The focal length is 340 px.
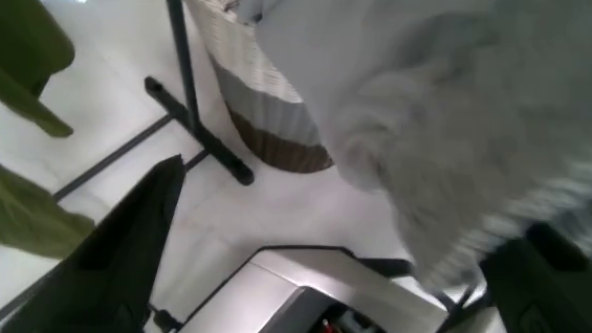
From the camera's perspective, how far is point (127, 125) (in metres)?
0.892

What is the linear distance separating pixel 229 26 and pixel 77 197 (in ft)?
1.990

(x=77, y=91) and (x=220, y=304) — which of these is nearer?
(x=220, y=304)

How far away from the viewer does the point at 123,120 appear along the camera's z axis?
2.935ft

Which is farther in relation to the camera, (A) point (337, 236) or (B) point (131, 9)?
(B) point (131, 9)

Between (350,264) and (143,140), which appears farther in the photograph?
(143,140)

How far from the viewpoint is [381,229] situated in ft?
2.948

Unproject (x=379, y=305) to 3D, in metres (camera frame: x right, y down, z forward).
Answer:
(0.128, 0.211, 0.514)

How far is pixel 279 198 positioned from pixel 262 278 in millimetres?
342

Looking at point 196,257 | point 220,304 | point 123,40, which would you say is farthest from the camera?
point 123,40

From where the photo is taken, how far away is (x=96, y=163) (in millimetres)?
838

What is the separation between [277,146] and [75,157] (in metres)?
0.517

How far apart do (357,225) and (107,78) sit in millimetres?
799

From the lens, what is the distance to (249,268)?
546 mm

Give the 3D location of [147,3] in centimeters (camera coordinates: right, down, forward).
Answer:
(-46.6, -51.2, 105.4)

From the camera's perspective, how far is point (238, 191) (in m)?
0.861

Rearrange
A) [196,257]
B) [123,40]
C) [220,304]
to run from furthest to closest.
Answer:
[123,40] → [196,257] → [220,304]

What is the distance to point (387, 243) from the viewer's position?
34.93 inches

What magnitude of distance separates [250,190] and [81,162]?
1.419 feet

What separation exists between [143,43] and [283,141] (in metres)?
0.586

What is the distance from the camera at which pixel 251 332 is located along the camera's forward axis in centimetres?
50.9

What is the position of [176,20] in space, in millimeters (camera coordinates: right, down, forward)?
(-194, -238, 550)

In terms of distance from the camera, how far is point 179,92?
3.112ft
